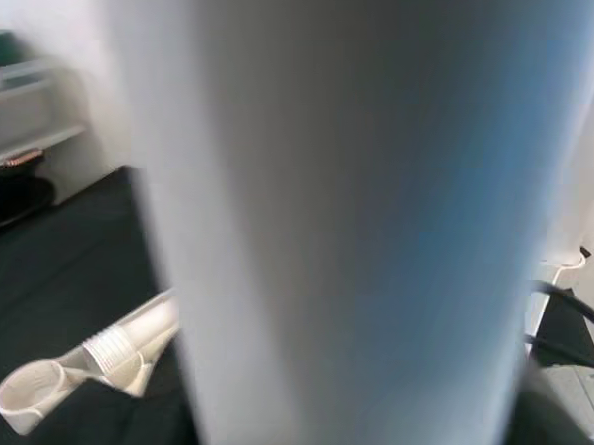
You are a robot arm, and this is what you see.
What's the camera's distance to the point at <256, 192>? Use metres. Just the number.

0.059

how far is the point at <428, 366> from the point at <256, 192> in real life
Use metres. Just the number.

0.039

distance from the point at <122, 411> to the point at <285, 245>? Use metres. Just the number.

0.038

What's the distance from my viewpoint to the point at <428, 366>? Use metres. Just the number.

0.066

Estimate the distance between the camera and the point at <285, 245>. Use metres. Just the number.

0.061

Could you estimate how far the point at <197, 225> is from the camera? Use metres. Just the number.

0.064

